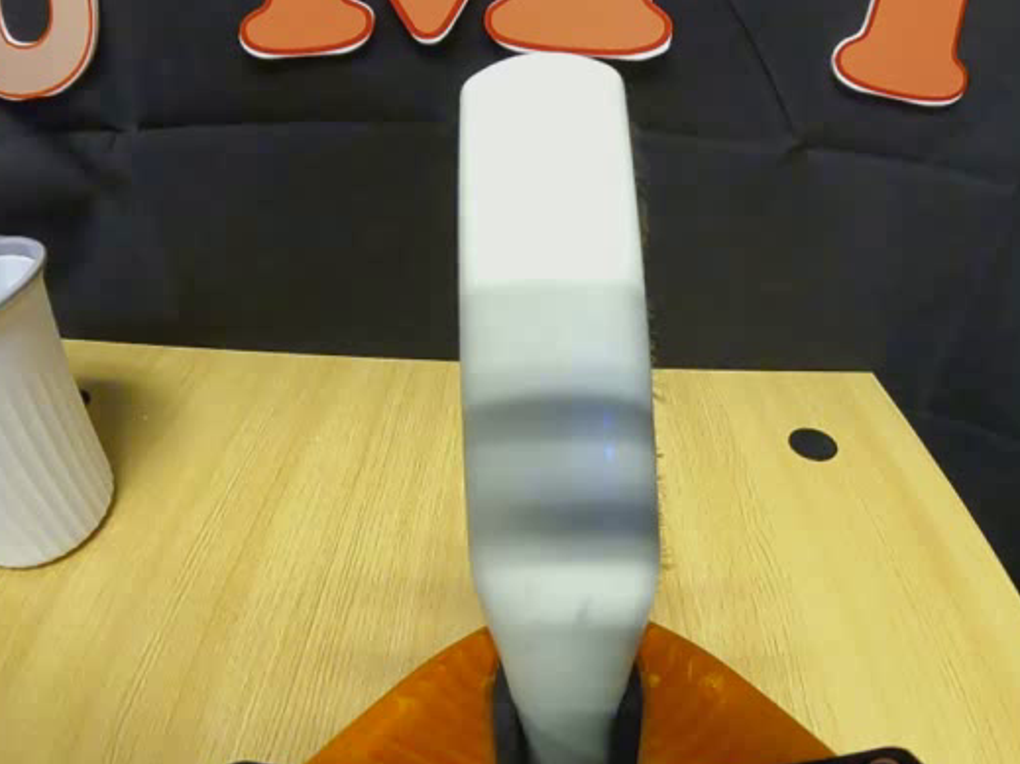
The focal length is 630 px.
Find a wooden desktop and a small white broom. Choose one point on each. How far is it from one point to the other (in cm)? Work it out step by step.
Wooden desktop: pixel (266, 562), depth ~ 36.5 cm
Small white broom: pixel (551, 366), depth ~ 10.6 cm
Offset across the image ~ 24.7 cm
Depth offset = 36.5 - 10.6 = 25.9 cm
Total distance = sqrt(offset across the image**2 + depth offset**2) = sqrt(24.7**2 + 25.9**2) = 35.8 cm
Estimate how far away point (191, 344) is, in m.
0.610
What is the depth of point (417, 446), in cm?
48.9
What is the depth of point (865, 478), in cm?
45.9
